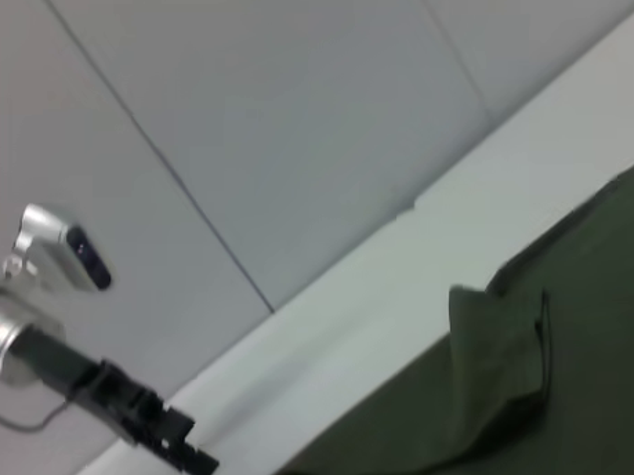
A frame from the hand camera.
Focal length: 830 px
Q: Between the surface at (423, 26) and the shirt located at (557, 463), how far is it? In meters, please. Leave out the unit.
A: 0.724
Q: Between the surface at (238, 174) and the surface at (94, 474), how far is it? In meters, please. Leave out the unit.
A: 0.360
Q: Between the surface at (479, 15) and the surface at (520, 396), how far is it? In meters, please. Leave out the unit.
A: 0.712
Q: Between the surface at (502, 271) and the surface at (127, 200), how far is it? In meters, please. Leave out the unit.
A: 0.435
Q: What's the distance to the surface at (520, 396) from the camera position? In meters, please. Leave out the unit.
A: 0.485
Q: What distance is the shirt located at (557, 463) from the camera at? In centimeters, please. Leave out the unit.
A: 43.6
